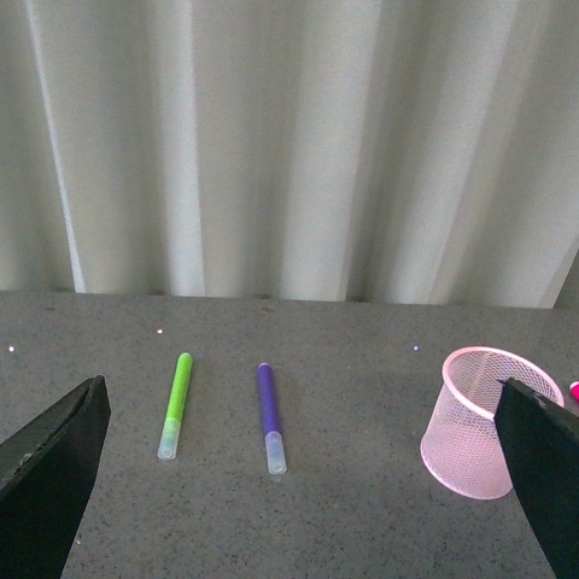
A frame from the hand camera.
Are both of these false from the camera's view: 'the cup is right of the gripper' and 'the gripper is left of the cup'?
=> No.
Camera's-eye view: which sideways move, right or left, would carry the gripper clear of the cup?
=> Left.
